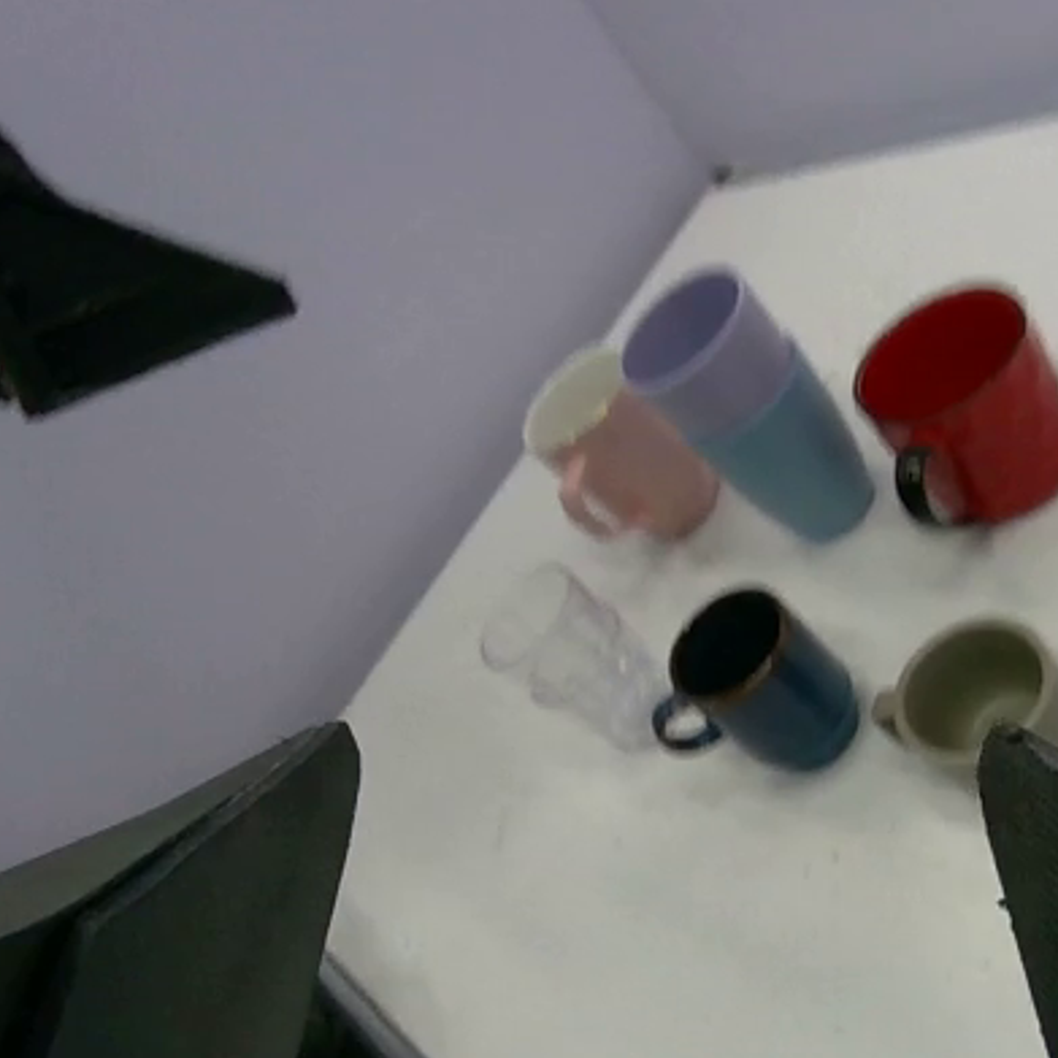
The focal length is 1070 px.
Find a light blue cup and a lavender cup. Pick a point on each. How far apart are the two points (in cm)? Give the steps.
Light blue cup: at (791, 461), depth ≈ 54.5 cm
Lavender cup: at (718, 380), depth ≈ 50.4 cm
Gap across the image ≈ 5.1 cm
Depth gap = 54.5 − 50.4 = 4.1 cm
Straight-line distance = √(gap across the image² + depth gap²) = √(5.1² + 4.1²) = 6.5 cm
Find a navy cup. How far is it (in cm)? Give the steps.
Pixel: (761, 683)
Edge pixels: (670, 661), (854, 692)
Apparent size = √((854 − 670)² + (692 − 661)²) = 187 px
Physical size ≈ 8.7 cm
Depth = focal length × physical size / apparent size = 1070 × 8.7 / 187 = 49.8 cm
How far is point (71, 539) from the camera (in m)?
0.734
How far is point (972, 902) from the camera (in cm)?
42.2
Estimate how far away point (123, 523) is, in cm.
75.3
